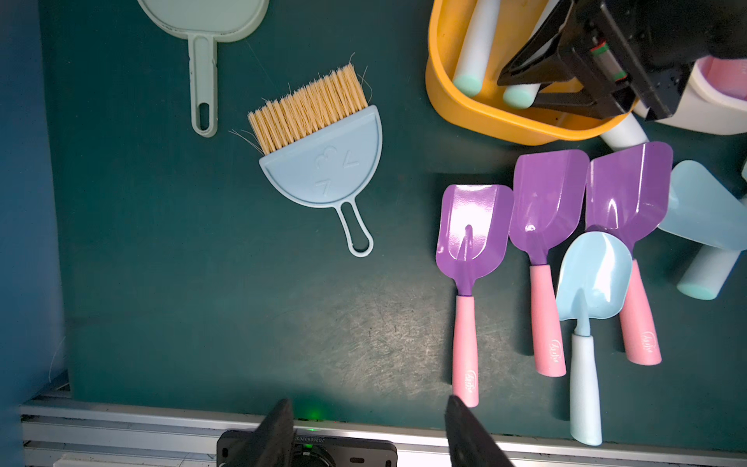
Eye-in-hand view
What's the z-distance of the grey-green brush at column 202, row 25 from the camera?
a) 231 mm
b) 147 mm
c) 93 mm
d) 59 mm

a

What's the hand-relative offset to the light blue dustpan at column 323, row 169?
a) right: 45 mm, then up: 37 mm, then forward: 194 mm
b) left: 45 mm, then down: 37 mm, then forward: 194 mm
c) right: 45 mm, then down: 37 mm, then forward: 194 mm
d) left: 45 mm, then up: 37 mm, then forward: 194 mm

d

How far left or right of the fingertips is the grey-green brush at column 202, row 25?
a) left: 148 mm
b) right: 148 mm

a

